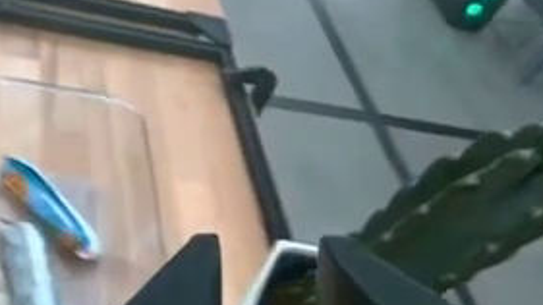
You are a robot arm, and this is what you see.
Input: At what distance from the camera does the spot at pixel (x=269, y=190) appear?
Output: 71.9 cm
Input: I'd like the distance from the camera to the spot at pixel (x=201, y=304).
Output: 8.1 cm
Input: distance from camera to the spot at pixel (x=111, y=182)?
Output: 63.9 cm
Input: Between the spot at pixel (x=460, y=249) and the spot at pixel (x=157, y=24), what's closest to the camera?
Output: the spot at pixel (x=460, y=249)
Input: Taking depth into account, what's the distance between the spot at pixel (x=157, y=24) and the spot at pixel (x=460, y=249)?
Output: 61.4 cm
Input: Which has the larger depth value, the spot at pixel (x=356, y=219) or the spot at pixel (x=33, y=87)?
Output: the spot at pixel (x=356, y=219)
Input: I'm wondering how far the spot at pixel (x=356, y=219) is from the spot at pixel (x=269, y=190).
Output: 146.5 cm
